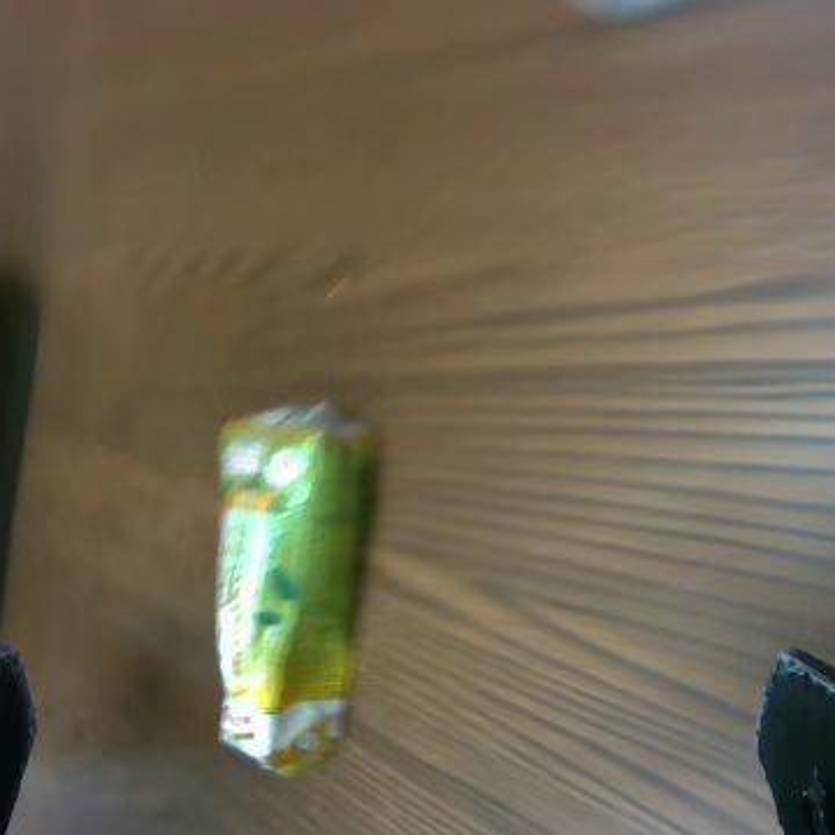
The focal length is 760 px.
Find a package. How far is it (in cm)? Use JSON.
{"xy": [293, 451], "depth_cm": 28.5}
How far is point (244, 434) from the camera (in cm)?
30.1
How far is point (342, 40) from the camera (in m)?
0.346
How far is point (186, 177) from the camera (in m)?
0.414
